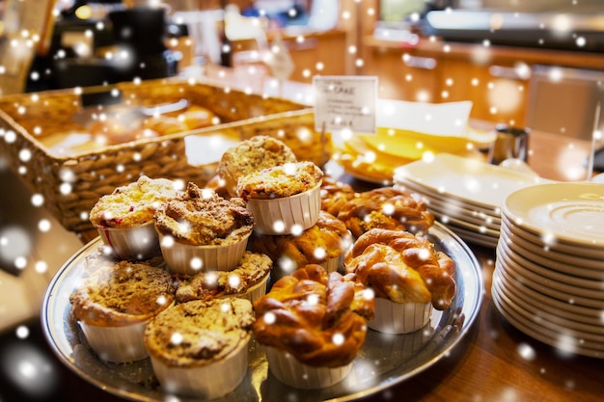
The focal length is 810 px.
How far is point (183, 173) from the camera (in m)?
0.939
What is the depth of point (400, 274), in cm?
68.5
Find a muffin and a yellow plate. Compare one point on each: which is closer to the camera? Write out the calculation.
Muffin: at (312, 326), depth ≈ 63.5 cm
Yellow plate: at (425, 143), depth ≈ 101.1 cm
Depths: 63.5 < 101.1
Answer: muffin
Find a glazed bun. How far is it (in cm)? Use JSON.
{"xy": [402, 264], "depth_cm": 69.8}
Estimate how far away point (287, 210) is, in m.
0.745
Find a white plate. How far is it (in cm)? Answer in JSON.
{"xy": [466, 178], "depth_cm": 90.6}
